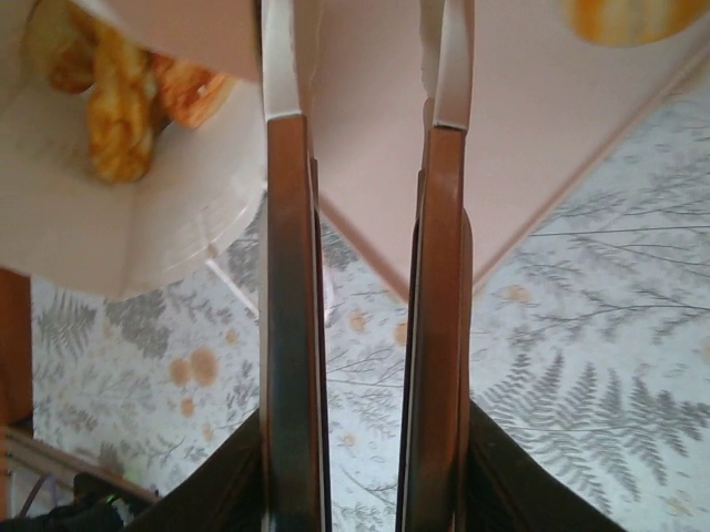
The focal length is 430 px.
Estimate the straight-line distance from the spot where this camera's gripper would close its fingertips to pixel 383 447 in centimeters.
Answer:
26.5

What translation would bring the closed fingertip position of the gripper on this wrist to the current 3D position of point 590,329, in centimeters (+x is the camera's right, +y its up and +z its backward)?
(14.1, -0.4, -16.5)

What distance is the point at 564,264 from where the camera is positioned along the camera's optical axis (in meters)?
0.268

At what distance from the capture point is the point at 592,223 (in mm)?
259

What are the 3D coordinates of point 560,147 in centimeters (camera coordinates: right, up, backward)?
(12.6, 7.5, -26.5)

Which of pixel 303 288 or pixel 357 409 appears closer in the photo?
pixel 303 288

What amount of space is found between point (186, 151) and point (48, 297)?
38.8 cm

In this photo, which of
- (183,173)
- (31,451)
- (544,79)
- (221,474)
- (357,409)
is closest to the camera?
(221,474)

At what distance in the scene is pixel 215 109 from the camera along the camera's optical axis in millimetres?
371

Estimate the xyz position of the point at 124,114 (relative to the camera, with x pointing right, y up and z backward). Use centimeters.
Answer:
(-19.6, 13.1, -36.1)

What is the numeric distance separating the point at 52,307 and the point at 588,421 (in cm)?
66.2

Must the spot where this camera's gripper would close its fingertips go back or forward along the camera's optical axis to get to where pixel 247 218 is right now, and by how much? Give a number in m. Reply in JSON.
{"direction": "forward", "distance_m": 0.198}

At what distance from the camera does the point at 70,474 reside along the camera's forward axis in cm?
57.9

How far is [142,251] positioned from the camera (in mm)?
331

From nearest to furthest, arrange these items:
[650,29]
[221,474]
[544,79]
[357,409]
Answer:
[221,474] < [650,29] < [544,79] < [357,409]

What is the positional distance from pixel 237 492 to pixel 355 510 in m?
0.328

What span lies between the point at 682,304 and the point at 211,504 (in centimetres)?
26.9

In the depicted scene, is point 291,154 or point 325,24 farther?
point 325,24

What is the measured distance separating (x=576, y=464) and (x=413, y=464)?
0.812 feet

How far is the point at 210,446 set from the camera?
1.447ft

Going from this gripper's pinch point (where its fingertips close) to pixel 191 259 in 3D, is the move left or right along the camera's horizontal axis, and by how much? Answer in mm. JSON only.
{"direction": "left", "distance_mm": 119}

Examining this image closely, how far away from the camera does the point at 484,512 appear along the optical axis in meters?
0.073

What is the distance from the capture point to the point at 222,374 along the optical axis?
428mm

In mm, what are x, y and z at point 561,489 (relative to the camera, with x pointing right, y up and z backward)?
(29, -31, -61)

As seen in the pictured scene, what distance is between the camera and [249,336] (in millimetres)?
408

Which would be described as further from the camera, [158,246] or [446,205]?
[158,246]

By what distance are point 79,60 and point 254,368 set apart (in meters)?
0.310
